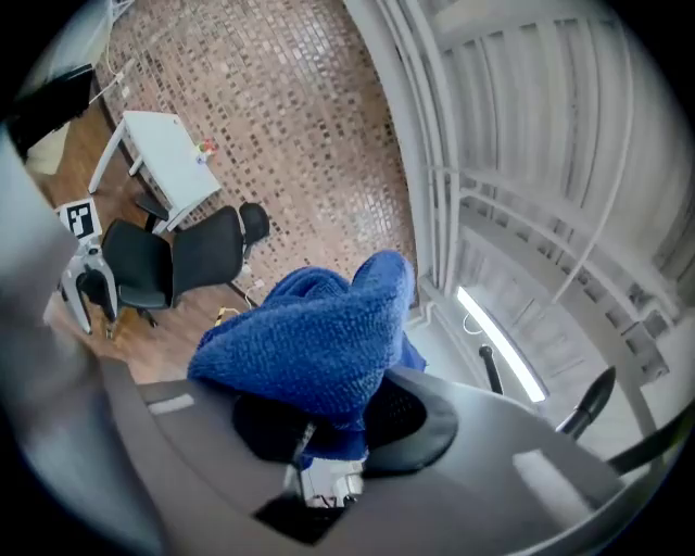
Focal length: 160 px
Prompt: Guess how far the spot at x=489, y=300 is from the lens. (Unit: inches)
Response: about 67.4 in

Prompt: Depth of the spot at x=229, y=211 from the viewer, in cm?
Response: about 86.9 cm

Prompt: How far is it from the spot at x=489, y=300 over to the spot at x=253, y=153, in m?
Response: about 2.988 m

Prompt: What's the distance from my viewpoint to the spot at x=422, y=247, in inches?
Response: about 82.7 in

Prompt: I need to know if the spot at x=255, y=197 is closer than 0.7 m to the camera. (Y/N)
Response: N

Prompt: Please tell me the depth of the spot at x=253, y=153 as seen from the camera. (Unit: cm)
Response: about 107.7 cm

